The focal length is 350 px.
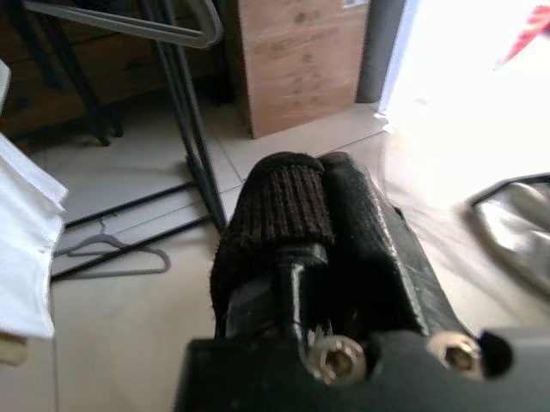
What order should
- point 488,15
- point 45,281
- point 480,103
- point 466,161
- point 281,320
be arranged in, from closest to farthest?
point 281,320 → point 466,161 → point 480,103 → point 45,281 → point 488,15

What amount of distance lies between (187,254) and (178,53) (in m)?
0.520

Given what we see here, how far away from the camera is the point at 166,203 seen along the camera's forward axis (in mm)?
1026

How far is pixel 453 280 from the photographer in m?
0.331

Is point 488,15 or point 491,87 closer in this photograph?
point 491,87

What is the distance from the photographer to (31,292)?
2.133 feet

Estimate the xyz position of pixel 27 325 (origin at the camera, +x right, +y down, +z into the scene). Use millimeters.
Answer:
(-446, 223, 617)

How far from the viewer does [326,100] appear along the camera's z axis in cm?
120.0

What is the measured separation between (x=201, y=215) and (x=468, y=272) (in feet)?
2.512

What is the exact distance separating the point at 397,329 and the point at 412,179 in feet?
1.264

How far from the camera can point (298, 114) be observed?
119.2 cm

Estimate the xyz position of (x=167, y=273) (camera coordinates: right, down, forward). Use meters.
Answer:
(-0.275, 0.183, 0.877)

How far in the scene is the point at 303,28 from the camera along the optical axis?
0.976 meters

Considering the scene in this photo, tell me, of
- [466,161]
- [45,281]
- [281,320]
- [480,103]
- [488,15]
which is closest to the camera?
[281,320]

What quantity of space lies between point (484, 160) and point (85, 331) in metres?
0.866

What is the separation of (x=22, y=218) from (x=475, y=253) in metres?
0.743

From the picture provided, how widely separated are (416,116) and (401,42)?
0.736 meters

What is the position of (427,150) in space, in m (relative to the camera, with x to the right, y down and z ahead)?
(0.201, -0.067, 0.456)

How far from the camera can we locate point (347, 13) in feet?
3.287

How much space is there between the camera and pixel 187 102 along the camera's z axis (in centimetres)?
61.5

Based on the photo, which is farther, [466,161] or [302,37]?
[302,37]

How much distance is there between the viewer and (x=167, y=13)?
491 mm

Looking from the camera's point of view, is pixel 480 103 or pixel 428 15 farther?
pixel 428 15
